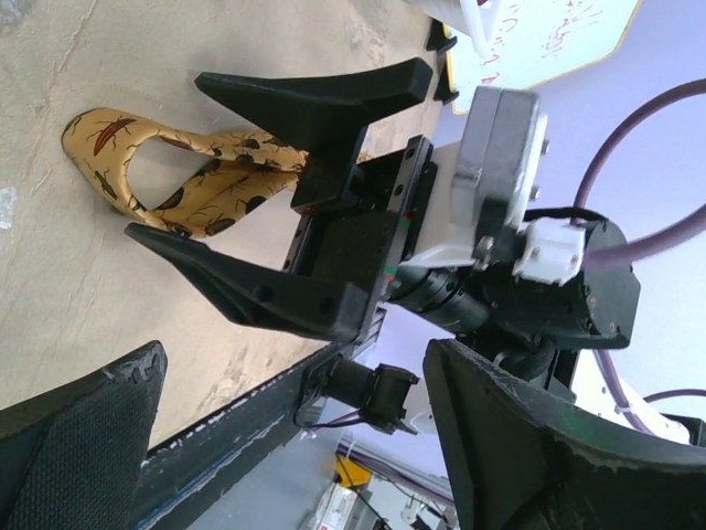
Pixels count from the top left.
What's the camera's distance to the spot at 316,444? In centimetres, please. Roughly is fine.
81 cm

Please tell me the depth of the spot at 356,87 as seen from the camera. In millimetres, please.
234 mm

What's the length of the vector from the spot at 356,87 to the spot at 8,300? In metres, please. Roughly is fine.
0.19 m

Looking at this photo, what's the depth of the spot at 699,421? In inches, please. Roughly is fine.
17 in

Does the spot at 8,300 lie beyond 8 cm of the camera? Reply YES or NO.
YES

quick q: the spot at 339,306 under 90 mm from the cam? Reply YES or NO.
NO

